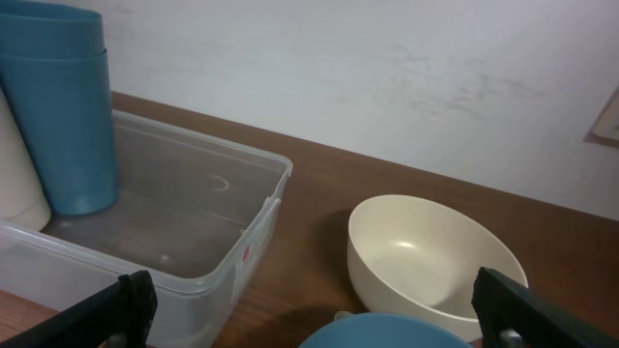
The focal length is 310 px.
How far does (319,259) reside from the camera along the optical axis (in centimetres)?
35.5

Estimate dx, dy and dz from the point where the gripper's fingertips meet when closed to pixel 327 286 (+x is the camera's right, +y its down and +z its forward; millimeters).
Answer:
(22, 83, 228)

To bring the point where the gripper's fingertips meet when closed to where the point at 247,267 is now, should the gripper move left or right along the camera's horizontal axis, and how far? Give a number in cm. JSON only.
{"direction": "left", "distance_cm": 4.8}

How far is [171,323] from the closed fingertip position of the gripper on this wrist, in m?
0.16

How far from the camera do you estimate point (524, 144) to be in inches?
21.61

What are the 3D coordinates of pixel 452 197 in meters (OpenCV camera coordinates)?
(0.251, 0.043, 0.539)

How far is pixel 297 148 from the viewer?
601 mm

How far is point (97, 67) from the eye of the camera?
0.915ft

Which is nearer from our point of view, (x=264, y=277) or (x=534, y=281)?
(x=264, y=277)

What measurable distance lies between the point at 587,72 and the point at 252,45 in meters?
0.55

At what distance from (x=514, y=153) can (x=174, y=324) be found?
0.60m

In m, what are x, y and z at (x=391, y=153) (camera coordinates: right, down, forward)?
(0.165, -0.038, 0.614)

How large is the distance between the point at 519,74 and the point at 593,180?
240 mm

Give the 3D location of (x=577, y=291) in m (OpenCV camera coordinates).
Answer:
(0.336, 0.147, 0.385)

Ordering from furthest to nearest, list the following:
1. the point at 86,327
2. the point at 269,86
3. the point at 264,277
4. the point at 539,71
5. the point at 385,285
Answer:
the point at 269,86 > the point at 539,71 > the point at 264,277 > the point at 385,285 > the point at 86,327

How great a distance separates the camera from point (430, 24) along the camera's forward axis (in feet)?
1.65

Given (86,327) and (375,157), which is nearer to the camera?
(86,327)

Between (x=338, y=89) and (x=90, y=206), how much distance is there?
42.8 centimetres

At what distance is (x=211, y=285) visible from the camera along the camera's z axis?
181 mm

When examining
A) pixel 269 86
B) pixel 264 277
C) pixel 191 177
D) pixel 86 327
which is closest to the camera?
pixel 86 327

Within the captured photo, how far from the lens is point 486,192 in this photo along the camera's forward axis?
582mm

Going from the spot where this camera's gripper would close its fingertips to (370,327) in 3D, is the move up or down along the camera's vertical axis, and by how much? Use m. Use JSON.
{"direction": "down", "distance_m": 0.073}

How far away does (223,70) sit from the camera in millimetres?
618

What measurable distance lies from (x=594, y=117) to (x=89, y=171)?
72.0 cm

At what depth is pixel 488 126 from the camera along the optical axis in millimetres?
549

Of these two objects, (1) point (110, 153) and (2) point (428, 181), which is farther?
(2) point (428, 181)

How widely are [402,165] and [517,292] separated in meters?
0.56
